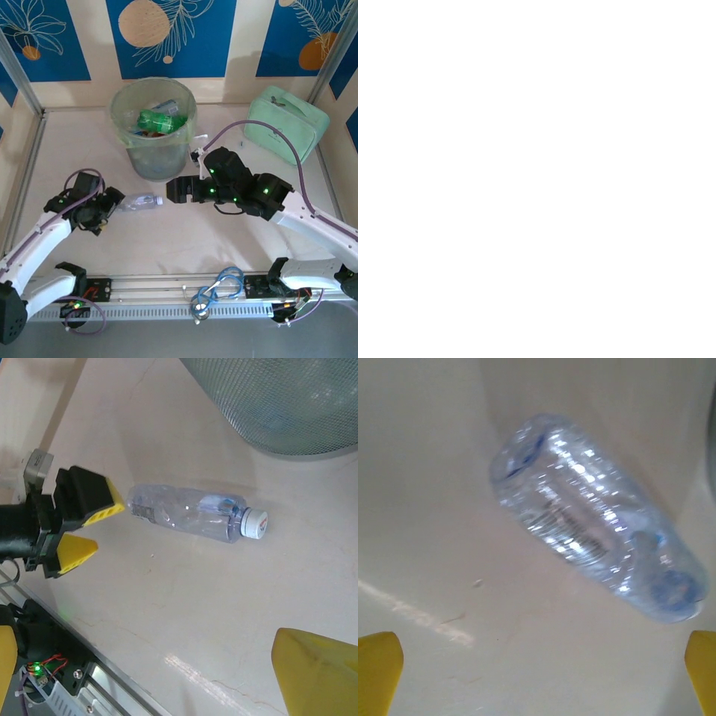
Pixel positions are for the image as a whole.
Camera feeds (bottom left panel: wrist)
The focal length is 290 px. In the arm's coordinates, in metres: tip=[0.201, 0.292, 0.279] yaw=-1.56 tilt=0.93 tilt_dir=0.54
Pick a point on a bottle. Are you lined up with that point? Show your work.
Bottle: at (194, 511)
Where the gripper would land if lowered vertically: (285, 632)
Gap right in the picture ≈ -0.076 m
Gap up in the picture ≈ 0.137 m
Picture right, in the arm's axes = (cos(yaw), sin(yaw)) = (cos(-1.56), sin(-1.56)) = (0.011, -1.000)
Picture up, in the arm's axes = (-sin(yaw), cos(yaw)) = (1.000, 0.011)
Move = gap right × picture right + gap up × picture up = -0.076 × (0.011, -1.000) + 0.137 × (1.000, 0.011) = (0.136, 0.078) m
New position = tip + move = (0.201, 0.292) + (0.136, 0.078) = (0.337, 0.370) m
Distance to move = √(0.136² + 0.078²) = 0.157 m
Lined up (within 0.02 m)? 0.157 ≥ 0.02, so no
